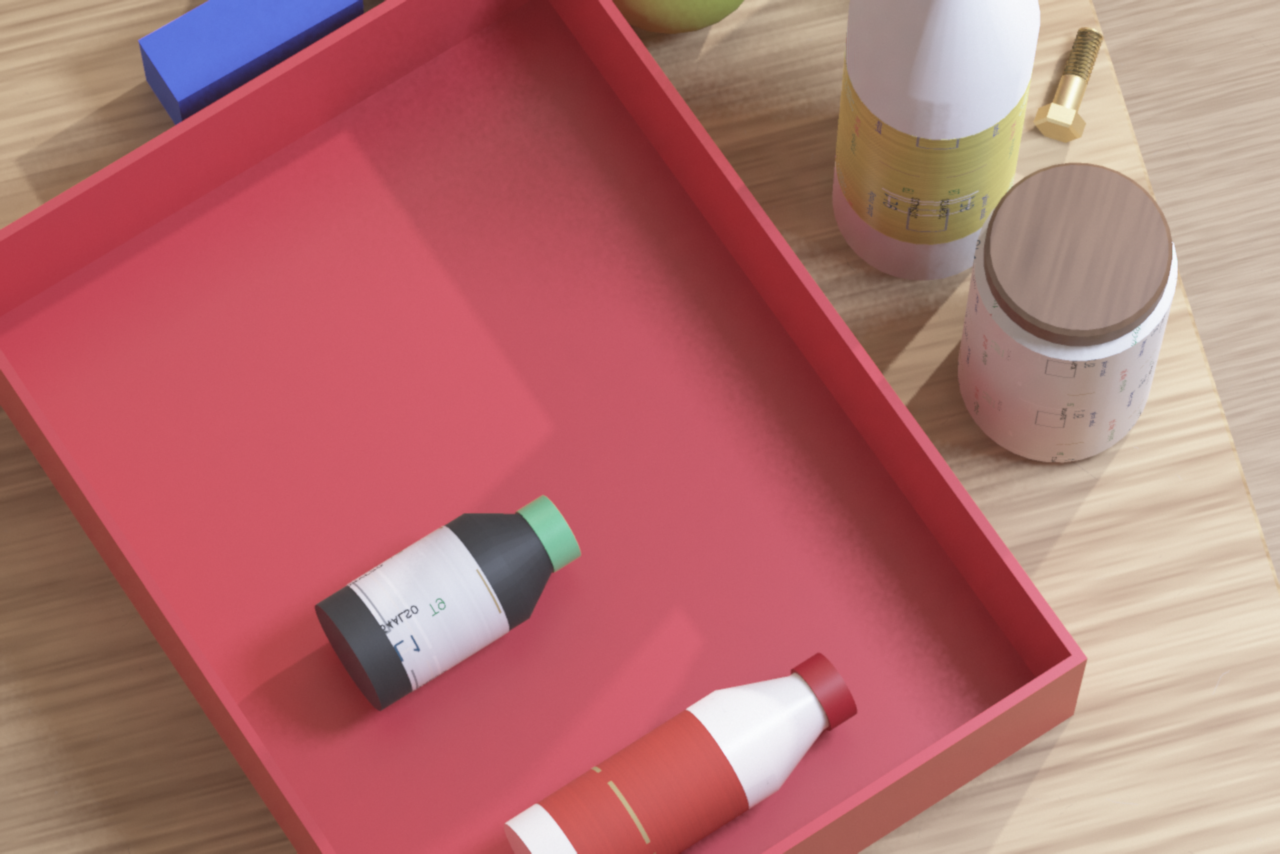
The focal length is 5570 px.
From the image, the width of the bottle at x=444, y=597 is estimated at 0.05m.
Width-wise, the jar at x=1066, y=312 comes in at 0.08m.
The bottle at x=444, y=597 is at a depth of 2.27m.
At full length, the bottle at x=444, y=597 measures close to 0.11m.
